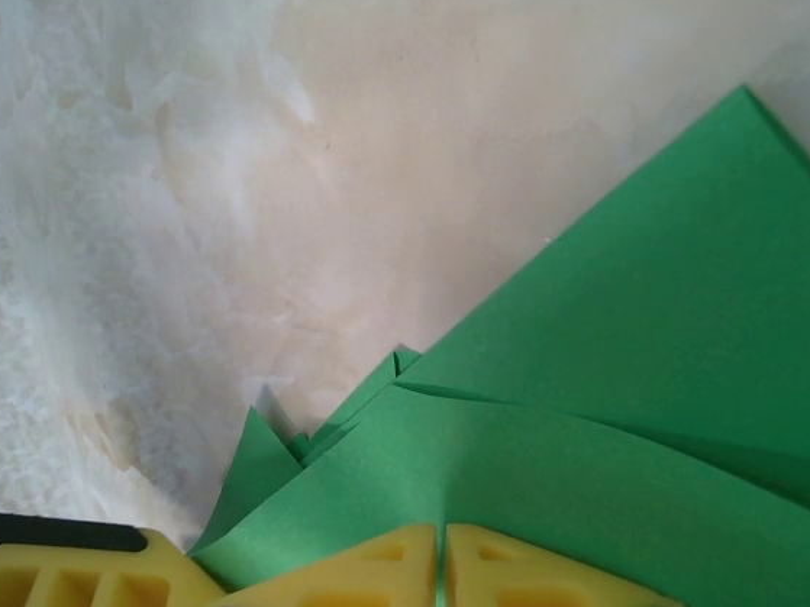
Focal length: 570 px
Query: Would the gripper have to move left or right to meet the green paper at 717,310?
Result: right
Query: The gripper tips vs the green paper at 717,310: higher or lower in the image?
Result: lower
